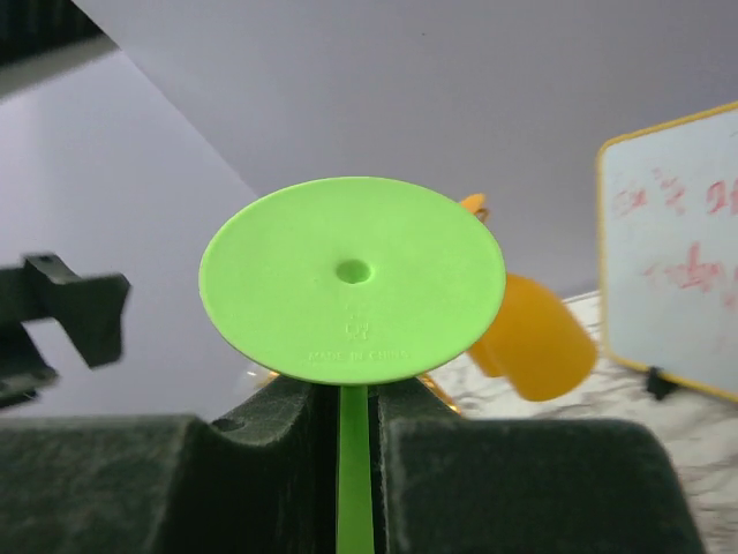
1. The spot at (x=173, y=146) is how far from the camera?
approximately 970 mm
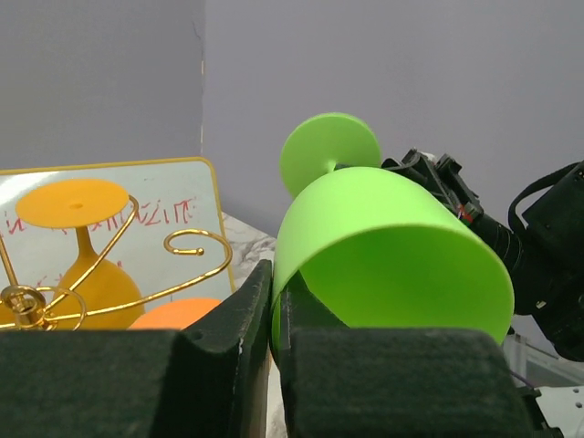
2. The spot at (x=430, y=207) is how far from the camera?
approximately 118 mm
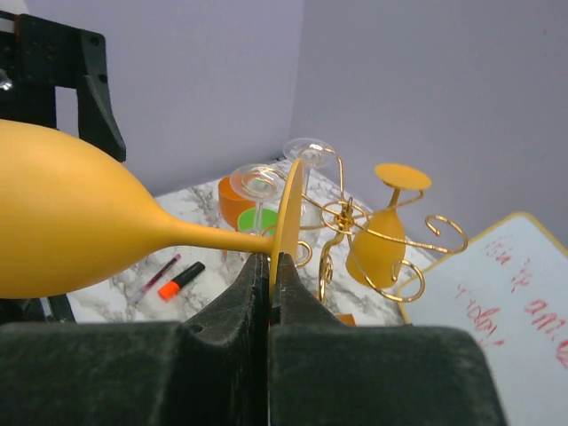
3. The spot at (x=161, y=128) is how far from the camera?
approximately 831 mm
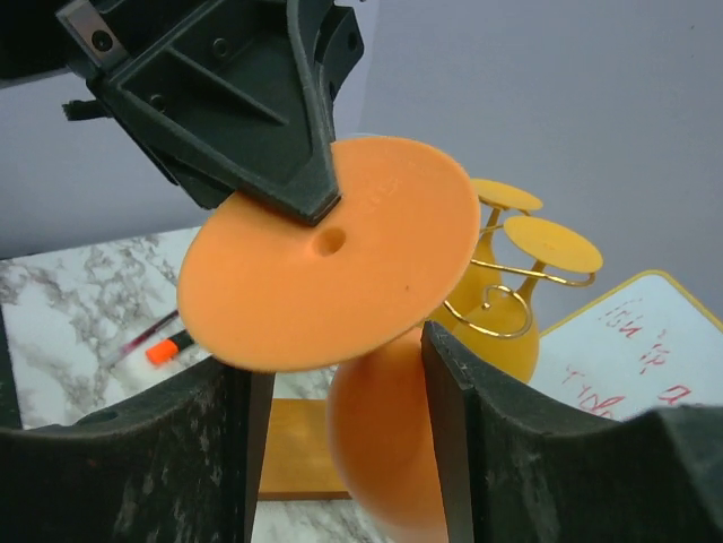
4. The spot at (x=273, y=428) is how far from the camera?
approximately 520 mm
